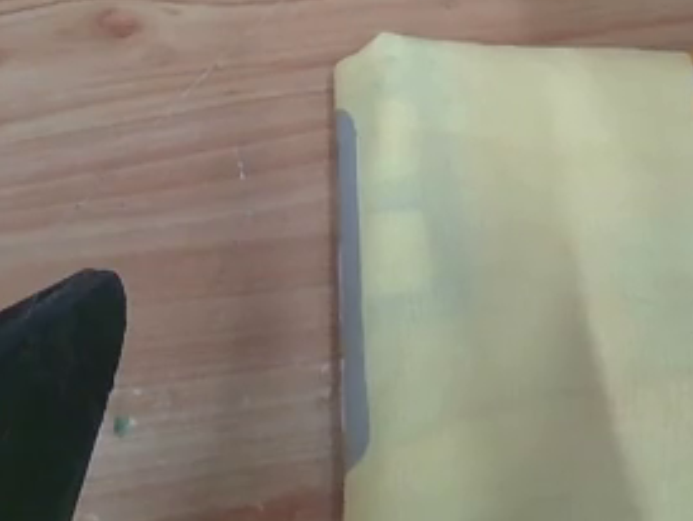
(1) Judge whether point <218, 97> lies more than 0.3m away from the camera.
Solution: Nope.
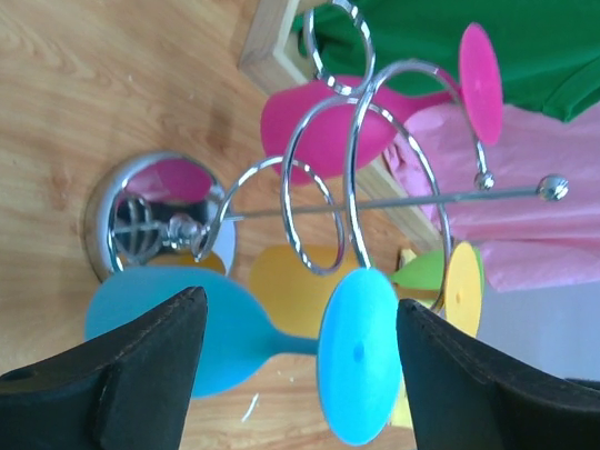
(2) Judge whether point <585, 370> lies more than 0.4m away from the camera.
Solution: Yep.
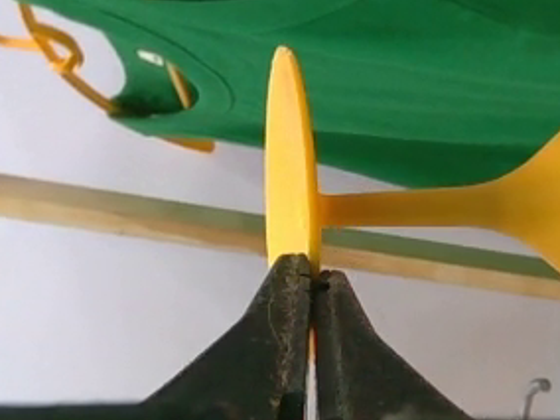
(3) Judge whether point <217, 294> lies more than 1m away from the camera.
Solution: Nope.
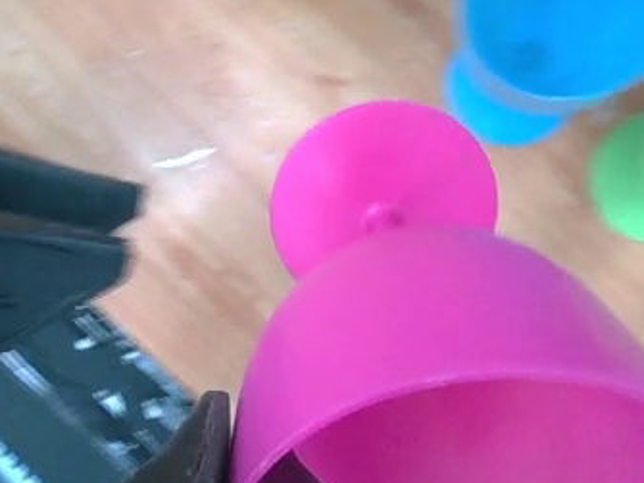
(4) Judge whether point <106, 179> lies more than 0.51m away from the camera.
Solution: Nope.
